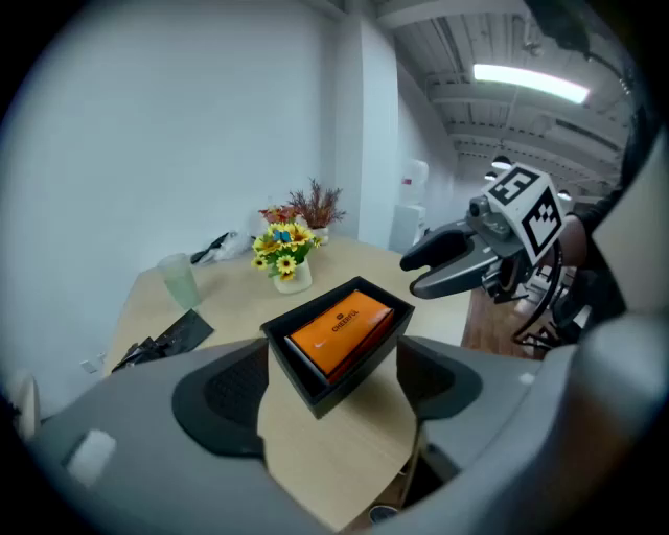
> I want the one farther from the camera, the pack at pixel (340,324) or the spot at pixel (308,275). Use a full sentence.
Comparing the pack at pixel (340,324) with the spot at pixel (308,275), the object at greater depth is the spot at pixel (308,275).
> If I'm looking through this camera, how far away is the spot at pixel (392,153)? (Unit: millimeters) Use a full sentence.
From the lens, the spot at pixel (392,153) is about 1145 mm away.
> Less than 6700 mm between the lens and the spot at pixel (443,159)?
yes
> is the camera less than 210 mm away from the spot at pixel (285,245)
no
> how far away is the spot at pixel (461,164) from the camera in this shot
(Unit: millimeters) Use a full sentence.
The scene depth at the spot at pixel (461,164) is 3503 mm.
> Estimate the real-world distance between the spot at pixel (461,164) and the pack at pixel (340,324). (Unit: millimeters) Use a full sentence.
The distance of the spot at pixel (461,164) from the pack at pixel (340,324) is about 5962 mm.
